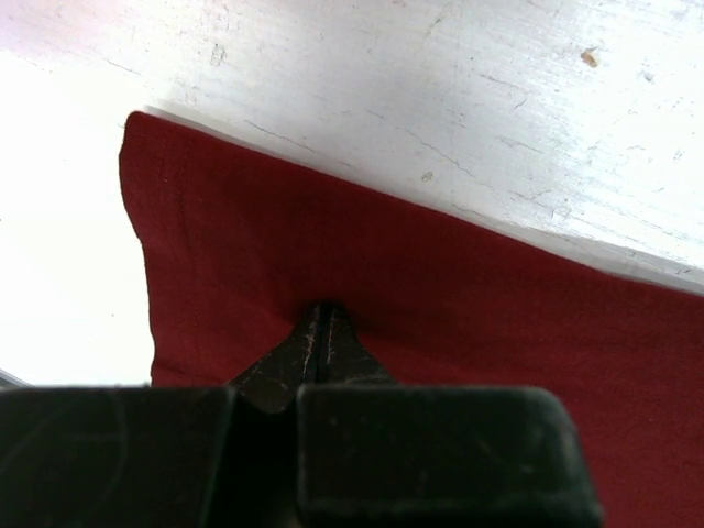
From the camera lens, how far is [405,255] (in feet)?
0.41

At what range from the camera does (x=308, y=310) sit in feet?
0.46

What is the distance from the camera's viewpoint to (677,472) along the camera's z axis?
13.6cm

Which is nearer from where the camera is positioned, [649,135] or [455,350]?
[649,135]

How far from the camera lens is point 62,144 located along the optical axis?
0.15 meters

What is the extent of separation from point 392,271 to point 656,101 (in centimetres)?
7.4

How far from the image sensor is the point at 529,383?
0.444 ft

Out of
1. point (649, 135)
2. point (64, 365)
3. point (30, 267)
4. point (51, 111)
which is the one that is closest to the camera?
point (649, 135)

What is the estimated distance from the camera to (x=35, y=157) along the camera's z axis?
6.15 inches

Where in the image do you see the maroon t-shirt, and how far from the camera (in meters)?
(440, 319), 0.132 meters

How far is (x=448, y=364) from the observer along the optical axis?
0.468 ft

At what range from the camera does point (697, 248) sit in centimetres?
10.0

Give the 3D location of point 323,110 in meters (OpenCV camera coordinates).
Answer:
(-0.005, -0.041, 0.112)

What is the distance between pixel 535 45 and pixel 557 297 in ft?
0.21

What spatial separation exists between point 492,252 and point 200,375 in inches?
5.34

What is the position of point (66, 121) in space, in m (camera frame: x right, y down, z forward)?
(-0.092, -0.049, 0.142)

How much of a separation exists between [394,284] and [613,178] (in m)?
0.06

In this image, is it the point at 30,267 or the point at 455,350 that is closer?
the point at 455,350
